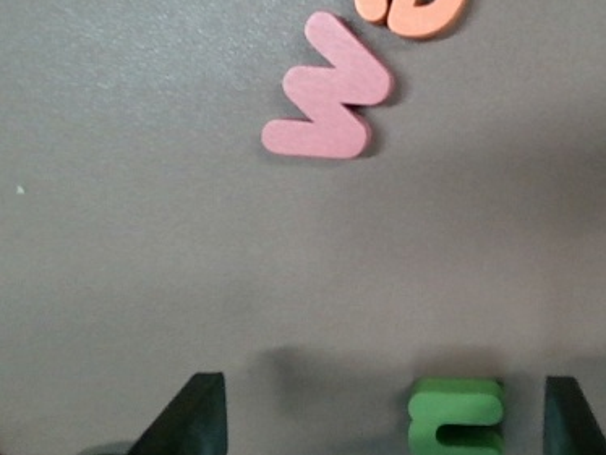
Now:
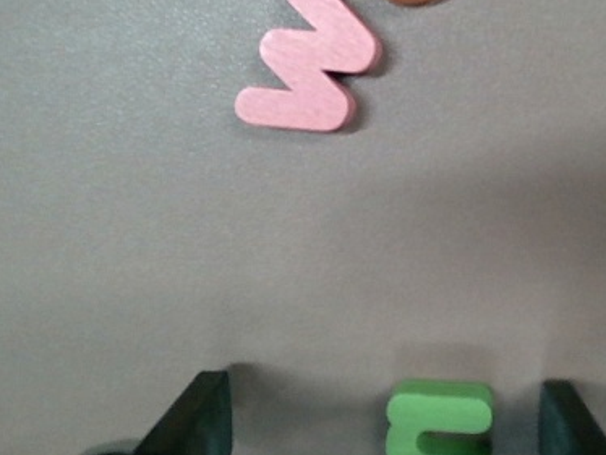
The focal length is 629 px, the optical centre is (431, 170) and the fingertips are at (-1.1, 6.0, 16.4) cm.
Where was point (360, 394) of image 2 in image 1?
[382, 391]
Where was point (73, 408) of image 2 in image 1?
[116, 413]
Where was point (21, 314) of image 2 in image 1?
[65, 330]
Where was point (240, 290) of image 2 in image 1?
[269, 302]
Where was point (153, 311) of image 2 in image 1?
[188, 324]
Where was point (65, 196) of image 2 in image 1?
[102, 221]
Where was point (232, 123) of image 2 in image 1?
[257, 151]
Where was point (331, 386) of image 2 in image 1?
[355, 384]
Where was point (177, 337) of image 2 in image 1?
[212, 347]
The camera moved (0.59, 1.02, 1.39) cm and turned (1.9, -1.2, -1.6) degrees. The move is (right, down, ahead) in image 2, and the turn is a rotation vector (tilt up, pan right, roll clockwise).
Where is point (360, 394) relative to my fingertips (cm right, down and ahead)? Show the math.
Same point in image 1: (382, 391)
Lens distortion: small
Corrected for the turn = (382, 391) rotated by (-1.9, 1.2, 1.6) degrees = (388, 413)
Shift in x = 388 - 360 = 28 px
Pixels from centre = 388 - 431 = -43 px
Depth = (focal length * move right - pixels from centre * move ahead) / shift = (629 * 0.59 - (-43) * 1.39) / 28 = (371.11 - (-59.77)) / 28 = 430.88 / 28 = 15.4 cm
Right of the camera = (x - centre x) * depth / focal length = (360 - 431) * 15.4 / 629 = -1.7 cm
Down from the camera = (y - centre y) * depth / focal length = (394 - 170) * 15.4 / 629 = 5.5 cm
Offset = (right, down, depth) - fingertips = (-1.7, 5.5, 15.4) - (-1.1, 6.0, 16.4) = (-0.6, -0.5, -1.0) cm
If I closed now, would that point be between the fingertips? yes
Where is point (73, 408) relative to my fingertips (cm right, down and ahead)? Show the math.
Same point in image 1: (116, 413)
Lens distortion: small
Corrected for the turn = (116, 413) rotated by (-1.9, 1.2, 1.6) degrees = (121, 426)
Shift in x = 121 - 73 = 48 px
Pixels from centre = 121 - 431 = -310 px
Depth = (focal length * move right - pixels from centre * move ahead) / shift = (629 * 0.59 - (-310) * 1.39) / 48 = (371.11 - (-430.9)) / 48 = 802.01 / 48 = 16.7 cm
Right of the camera = (x - centre x) * depth / focal length = (73 - 431) * 16.7 / 629 = -9.5 cm
Down from the camera = (y - centre y) * depth / focal length = (408 - 170) * 16.7 / 629 = 6.3 cm
Offset = (right, down, depth) - fingertips = (-9.5, 6.3, 16.7) - (-1.1, 6.0, 16.4) = (-8.4, 0.3, 0.3) cm
If I closed now, would that point be between the fingertips? no
